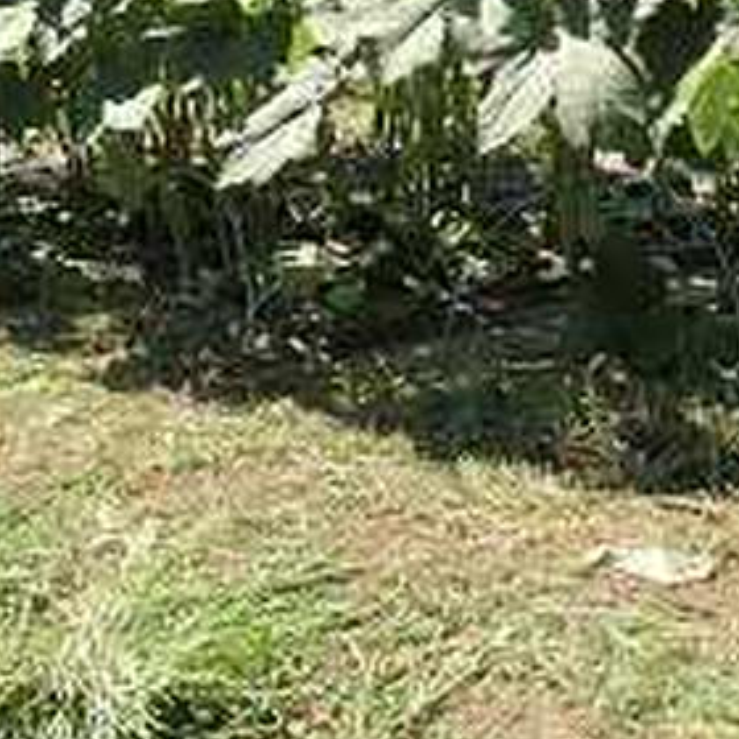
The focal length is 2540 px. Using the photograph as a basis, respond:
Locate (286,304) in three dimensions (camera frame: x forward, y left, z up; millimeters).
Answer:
(4860, 159, 124)

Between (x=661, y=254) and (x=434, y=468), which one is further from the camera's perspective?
(x=661, y=254)

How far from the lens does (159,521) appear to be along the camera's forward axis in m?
3.69

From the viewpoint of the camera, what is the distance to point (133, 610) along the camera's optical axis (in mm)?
3278

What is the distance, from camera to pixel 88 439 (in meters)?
4.15

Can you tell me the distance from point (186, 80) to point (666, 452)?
1243 mm

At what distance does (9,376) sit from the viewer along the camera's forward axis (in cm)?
465

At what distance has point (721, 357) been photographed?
13.9 ft

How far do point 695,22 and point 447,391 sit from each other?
2.56 feet

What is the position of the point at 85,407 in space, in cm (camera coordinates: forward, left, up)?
(436, 49, -7)

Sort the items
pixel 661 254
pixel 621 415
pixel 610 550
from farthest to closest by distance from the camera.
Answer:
pixel 661 254 > pixel 621 415 > pixel 610 550

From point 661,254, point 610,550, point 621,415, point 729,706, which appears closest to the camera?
point 729,706

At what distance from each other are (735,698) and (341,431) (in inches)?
54.4

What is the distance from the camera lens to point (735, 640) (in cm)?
307

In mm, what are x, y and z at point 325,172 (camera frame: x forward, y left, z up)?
(5297, 91, 412)

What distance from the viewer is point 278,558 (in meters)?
3.41

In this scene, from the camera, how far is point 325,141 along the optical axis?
186 inches

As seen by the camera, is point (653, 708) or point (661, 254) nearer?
point (653, 708)

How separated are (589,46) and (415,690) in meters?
1.15

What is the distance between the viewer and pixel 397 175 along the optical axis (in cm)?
524

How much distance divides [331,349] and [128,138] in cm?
78

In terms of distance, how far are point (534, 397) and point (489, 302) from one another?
68 cm
